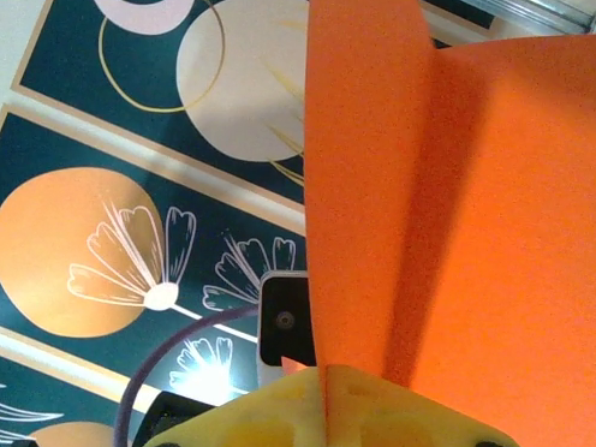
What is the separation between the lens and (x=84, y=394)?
72.9cm

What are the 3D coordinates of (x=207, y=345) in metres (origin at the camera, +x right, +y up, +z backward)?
(-0.135, -0.181, -0.713)

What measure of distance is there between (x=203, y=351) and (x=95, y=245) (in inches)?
8.81

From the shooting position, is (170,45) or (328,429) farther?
(170,45)

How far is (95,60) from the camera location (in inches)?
27.25

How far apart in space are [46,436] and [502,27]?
3.063 feet

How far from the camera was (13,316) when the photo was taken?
721mm

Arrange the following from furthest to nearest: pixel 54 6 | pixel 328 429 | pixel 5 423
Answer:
pixel 5 423 → pixel 54 6 → pixel 328 429

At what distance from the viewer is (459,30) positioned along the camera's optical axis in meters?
0.701

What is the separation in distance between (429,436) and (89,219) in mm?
718

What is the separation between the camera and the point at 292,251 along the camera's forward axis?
0.723 m

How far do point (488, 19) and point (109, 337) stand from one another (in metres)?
0.743

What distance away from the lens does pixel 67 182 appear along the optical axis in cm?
70.3

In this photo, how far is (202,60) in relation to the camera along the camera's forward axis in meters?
0.700

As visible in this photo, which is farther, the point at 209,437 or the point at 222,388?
the point at 222,388

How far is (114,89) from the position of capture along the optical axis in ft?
2.281

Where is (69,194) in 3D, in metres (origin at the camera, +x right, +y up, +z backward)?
(-0.335, 0.043, -0.704)

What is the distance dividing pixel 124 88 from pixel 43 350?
1.344 feet

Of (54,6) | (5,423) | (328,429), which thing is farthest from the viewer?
(5,423)

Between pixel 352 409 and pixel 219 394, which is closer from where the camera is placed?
pixel 352 409

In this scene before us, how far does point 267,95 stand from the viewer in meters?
0.713

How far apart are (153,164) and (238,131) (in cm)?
13.4

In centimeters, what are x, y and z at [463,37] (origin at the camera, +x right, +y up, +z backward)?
(24.9, 28.0, -70.1)
